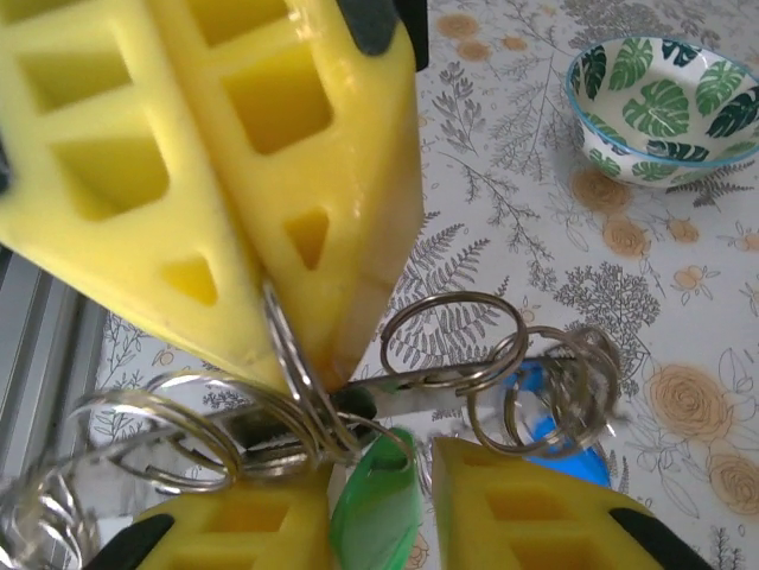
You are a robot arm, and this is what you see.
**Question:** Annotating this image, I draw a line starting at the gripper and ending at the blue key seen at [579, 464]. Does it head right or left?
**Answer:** right

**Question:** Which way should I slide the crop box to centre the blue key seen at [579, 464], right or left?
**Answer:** right

